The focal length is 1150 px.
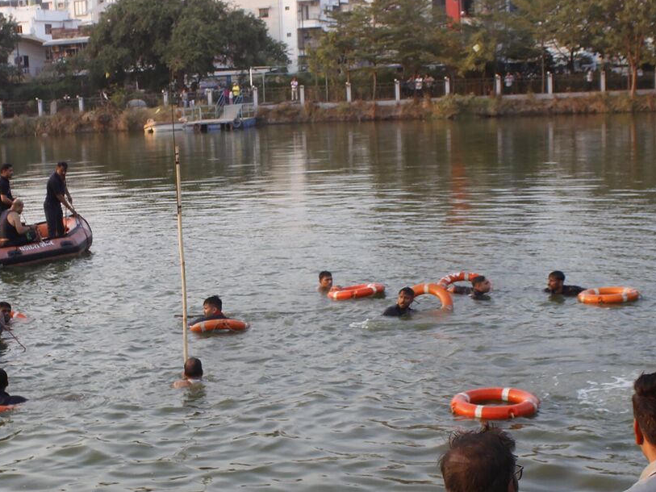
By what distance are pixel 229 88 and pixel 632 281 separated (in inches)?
2200

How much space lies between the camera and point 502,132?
49593 mm

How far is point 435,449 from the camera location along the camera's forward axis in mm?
9953

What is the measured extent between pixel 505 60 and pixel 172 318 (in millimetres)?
52608

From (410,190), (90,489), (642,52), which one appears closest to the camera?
(90,489)

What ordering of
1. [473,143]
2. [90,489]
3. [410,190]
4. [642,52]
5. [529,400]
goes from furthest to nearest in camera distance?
[642,52] → [473,143] → [410,190] → [529,400] → [90,489]

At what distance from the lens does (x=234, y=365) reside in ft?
42.1

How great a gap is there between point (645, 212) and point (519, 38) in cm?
4158

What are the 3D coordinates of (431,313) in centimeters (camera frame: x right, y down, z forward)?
(132, 88, 1516)

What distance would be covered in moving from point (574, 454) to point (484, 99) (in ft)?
171

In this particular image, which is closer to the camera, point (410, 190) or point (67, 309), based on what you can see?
point (67, 309)

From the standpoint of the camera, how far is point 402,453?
9865 millimetres

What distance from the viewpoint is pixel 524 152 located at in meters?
39.4

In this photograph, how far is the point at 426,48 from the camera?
63.8 metres

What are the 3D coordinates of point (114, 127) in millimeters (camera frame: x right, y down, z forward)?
(-12633, -7104, 67574)

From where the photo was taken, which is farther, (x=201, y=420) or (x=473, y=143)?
(x=473, y=143)

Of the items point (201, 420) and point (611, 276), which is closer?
point (201, 420)

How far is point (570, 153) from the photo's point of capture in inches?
1500

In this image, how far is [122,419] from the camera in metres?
11.0

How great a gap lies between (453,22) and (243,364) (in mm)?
53685

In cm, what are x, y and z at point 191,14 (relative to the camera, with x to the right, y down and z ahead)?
(-832, -1406, 7003)

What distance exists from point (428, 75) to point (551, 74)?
653 centimetres

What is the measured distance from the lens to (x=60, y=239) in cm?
2143
